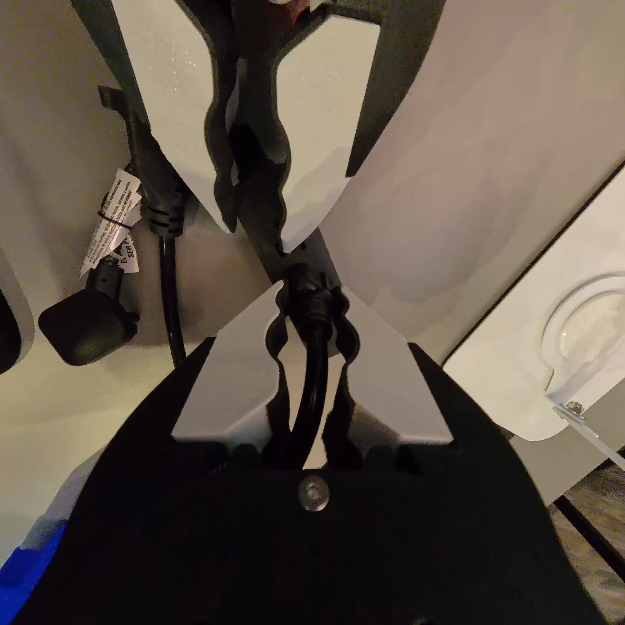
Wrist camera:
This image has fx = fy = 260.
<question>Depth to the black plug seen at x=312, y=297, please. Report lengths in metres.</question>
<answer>As far as I can tell, the black plug seen at x=312, y=297 is 0.122 m from the camera.</answer>
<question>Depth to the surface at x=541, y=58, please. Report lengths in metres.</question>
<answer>As far as I can tell, the surface at x=541, y=58 is 0.147 m from the camera.</answer>
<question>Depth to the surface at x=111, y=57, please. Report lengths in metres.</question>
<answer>As far as I can tell, the surface at x=111, y=57 is 0.079 m from the camera.</answer>
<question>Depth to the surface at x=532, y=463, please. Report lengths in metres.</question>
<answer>As far as I can tell, the surface at x=532, y=463 is 0.285 m from the camera.</answer>
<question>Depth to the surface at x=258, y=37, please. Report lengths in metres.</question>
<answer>As far as I can tell, the surface at x=258, y=37 is 0.131 m from the camera.</answer>
